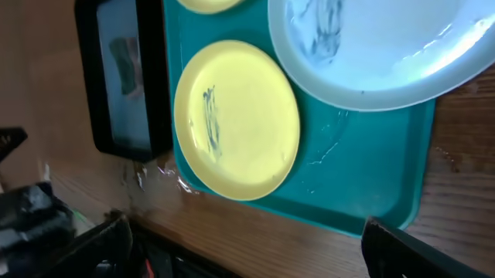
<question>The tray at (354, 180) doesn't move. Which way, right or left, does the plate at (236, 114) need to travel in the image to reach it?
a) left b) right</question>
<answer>b)</answer>
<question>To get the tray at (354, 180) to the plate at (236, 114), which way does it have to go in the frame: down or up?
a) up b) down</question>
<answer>a)</answer>
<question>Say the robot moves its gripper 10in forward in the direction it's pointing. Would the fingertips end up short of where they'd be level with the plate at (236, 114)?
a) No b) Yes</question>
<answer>a)</answer>
